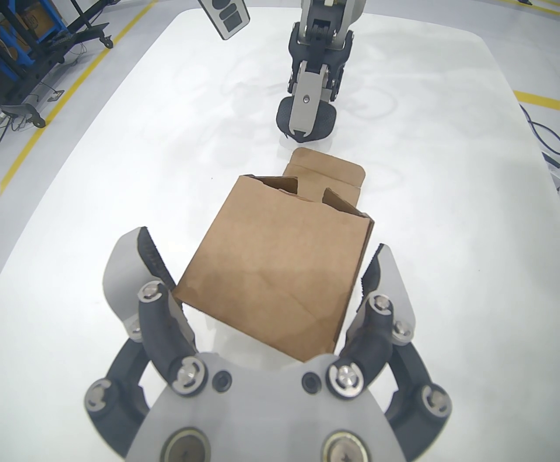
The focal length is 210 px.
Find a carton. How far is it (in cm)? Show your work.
Location: (281, 262)
Edges: (220, 208), (357, 277)
Apparent size = √((357 - 220)² + (277 - 208)²) = 153 px
Real size ≈ 7.9 cm
Distance from the camera = focal length × real size / apparent size = 210 × 7.9 / 153 = 10.8 cm
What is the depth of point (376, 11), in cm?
135.1
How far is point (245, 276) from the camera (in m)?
0.100
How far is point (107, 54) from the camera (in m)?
1.629
